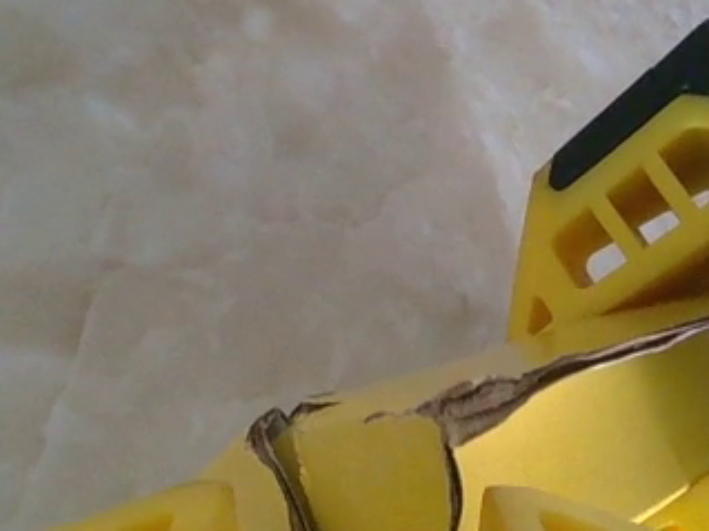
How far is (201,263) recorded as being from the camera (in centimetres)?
26.3

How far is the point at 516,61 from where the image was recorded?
1.332 ft

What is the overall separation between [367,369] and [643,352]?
0.158 m

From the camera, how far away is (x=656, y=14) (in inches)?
20.15

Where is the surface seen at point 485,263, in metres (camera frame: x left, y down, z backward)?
(-0.050, -0.001, -0.332)

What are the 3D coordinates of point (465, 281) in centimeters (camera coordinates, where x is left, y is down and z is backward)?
(-4.1, 0.5, -32.3)

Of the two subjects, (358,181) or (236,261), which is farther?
(358,181)

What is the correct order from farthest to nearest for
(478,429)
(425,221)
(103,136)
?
(425,221), (103,136), (478,429)

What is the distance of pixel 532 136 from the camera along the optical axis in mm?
386

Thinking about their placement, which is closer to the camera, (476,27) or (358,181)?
(358,181)

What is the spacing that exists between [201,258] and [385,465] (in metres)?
0.176

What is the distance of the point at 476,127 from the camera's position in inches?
14.45

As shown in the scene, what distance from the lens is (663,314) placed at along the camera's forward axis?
0.137 meters

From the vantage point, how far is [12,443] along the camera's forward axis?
212 mm

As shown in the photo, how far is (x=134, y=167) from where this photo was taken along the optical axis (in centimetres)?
26.4

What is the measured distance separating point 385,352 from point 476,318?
0.046 m

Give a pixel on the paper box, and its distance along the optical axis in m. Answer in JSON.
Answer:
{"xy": [645, 436], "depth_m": 0.125}

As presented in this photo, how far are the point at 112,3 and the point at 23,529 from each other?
0.556ft
